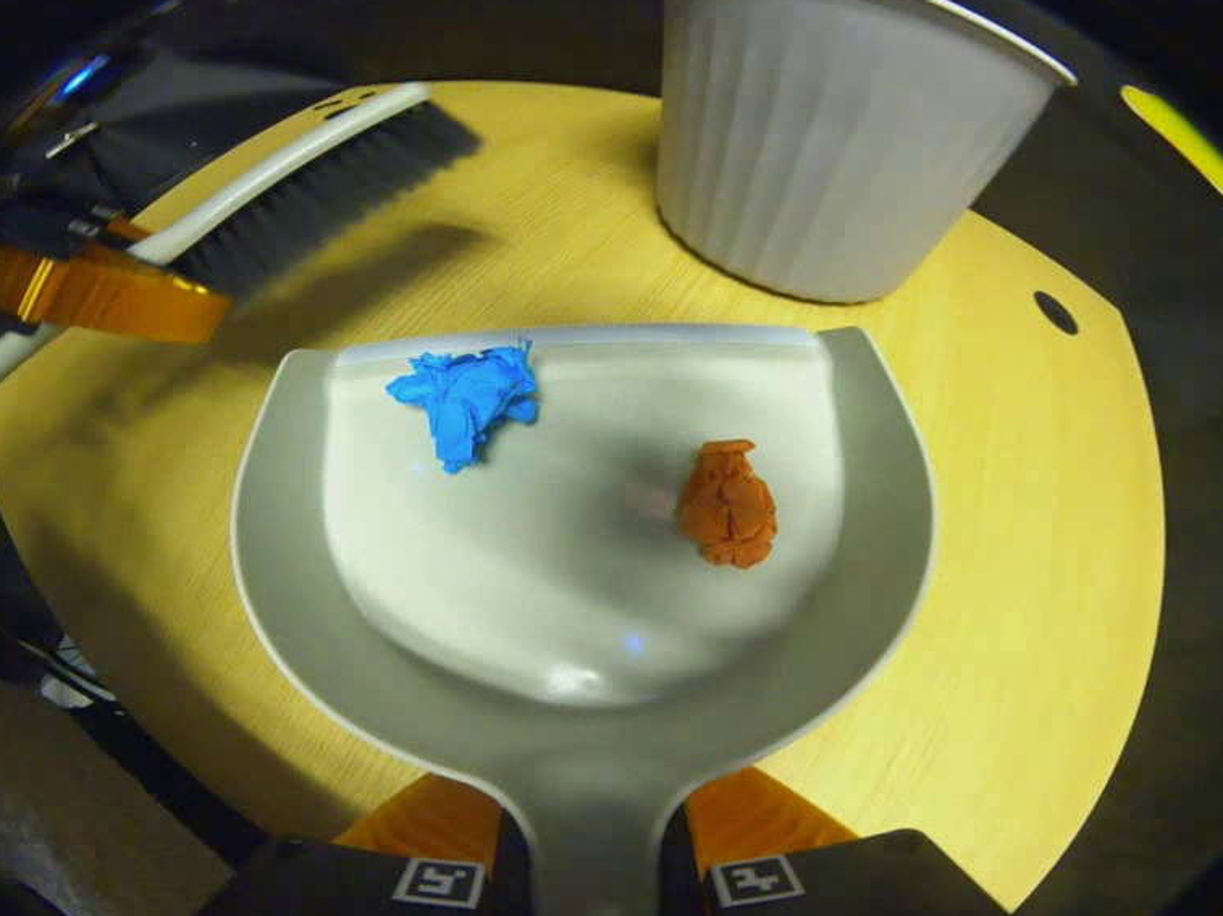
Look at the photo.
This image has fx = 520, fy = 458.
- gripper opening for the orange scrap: 1.2 inches.
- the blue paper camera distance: 6.6 inches.
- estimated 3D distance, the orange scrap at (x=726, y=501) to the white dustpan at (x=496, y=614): 3.3 inches.
